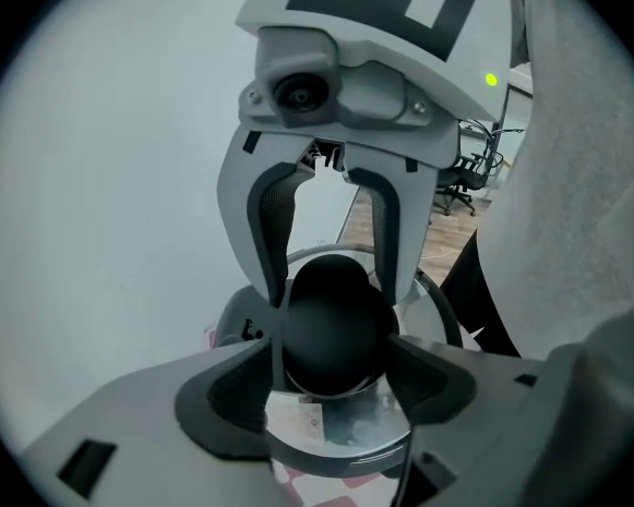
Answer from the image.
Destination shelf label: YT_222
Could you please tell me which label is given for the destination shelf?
YT_222

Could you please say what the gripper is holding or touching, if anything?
The gripper's fingers appear to be closed around a dark, rounded object.

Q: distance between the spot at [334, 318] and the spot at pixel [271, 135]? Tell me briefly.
Roughly 4.0 inches in a straight line.

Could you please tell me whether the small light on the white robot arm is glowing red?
No, the small light is glowing yellow-green.

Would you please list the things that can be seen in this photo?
In view are robot grippers with dark finger pads, a dark rounded object, a clear round container with a dark rim, an office chair, a wooden floor and a pale wall.

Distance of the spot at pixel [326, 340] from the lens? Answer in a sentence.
That's 2.5 inches.

